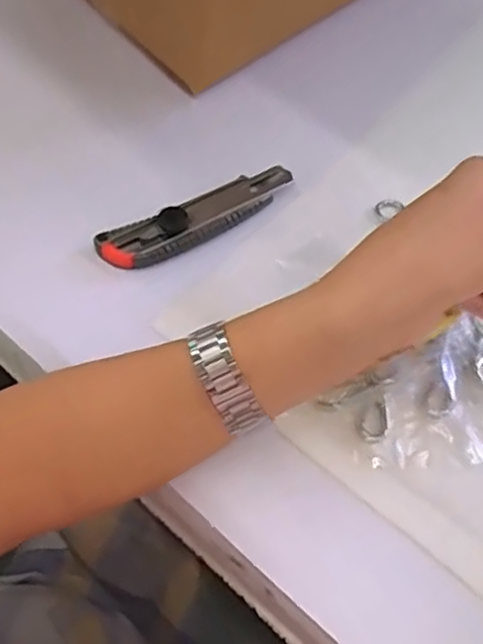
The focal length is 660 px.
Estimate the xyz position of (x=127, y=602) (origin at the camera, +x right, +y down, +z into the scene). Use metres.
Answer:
(-0.092, 0.227, 0.511)

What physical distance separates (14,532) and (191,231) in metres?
0.235

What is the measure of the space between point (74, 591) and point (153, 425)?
0.721 feet

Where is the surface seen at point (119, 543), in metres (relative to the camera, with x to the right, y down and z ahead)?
(-0.099, 0.179, 0.515)

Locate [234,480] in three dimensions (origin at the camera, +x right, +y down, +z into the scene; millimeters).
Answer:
(-5, 100, 408)

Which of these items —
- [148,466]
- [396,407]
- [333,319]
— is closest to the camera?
[333,319]

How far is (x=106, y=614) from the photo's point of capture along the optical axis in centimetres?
49.7

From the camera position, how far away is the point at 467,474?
1.312 ft

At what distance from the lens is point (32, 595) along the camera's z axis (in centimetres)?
48.3

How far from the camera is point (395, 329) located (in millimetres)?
340

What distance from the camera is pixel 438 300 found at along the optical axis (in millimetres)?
337

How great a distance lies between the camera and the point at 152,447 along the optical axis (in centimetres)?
35.9

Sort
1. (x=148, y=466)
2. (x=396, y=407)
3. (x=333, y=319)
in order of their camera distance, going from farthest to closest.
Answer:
(x=396, y=407) > (x=148, y=466) > (x=333, y=319)

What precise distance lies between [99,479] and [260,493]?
102mm

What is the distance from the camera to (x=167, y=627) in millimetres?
522

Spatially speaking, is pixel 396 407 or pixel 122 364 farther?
pixel 396 407

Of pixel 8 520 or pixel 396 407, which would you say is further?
pixel 396 407

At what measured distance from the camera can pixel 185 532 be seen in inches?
16.24

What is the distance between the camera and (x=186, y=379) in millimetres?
347

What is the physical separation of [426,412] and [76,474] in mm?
217

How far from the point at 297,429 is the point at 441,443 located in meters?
0.089

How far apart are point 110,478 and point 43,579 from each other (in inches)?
7.59
